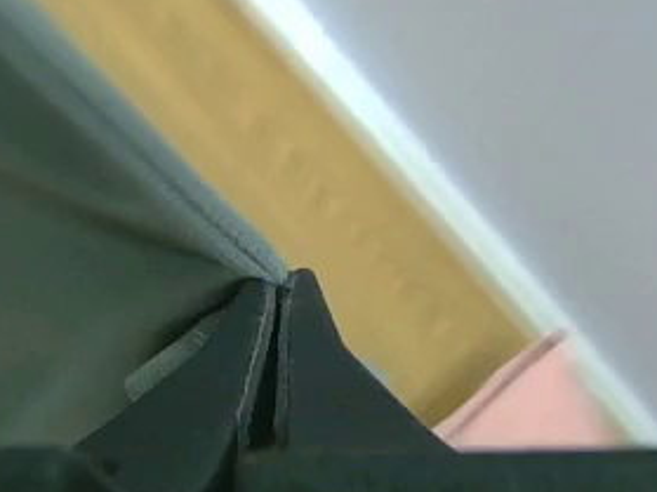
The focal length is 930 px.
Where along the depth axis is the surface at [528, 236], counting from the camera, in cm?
66.6 centimetres
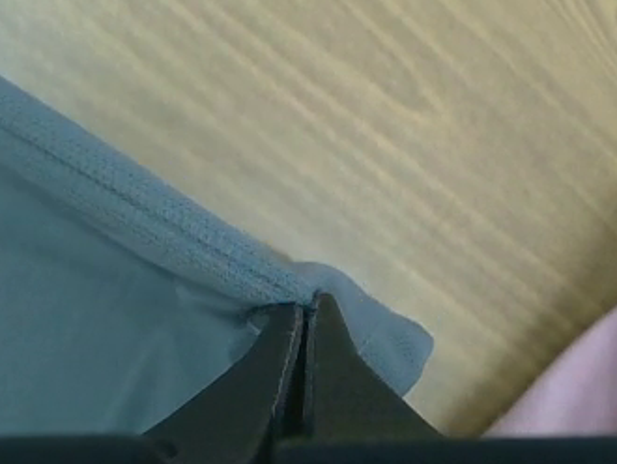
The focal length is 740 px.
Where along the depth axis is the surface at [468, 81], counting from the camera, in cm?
24.2 centimetres
